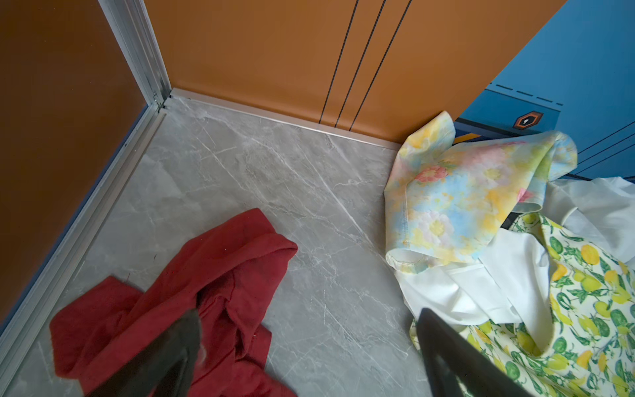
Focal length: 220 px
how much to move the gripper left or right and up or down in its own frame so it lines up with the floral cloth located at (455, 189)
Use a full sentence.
Aligning the claw with the floral cloth located at (455, 189) in the end effector's frame takes 22.5 cm right and 5.7 cm down.

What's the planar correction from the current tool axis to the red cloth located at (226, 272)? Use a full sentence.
The alignment correction needed for the red cloth located at (226, 272) in the gripper's frame is 7.5 cm left and 6.0 cm down.

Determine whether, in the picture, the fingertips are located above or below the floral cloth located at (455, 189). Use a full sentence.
The fingertips appear below the floral cloth located at (455, 189) in the picture.

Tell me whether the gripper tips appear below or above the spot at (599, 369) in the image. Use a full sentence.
In the image, the gripper tips are above the spot at (599, 369).

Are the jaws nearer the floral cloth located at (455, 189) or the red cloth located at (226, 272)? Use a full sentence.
Measured against the floral cloth located at (455, 189) and the red cloth located at (226, 272), the gripper tips sit closer to the red cloth.

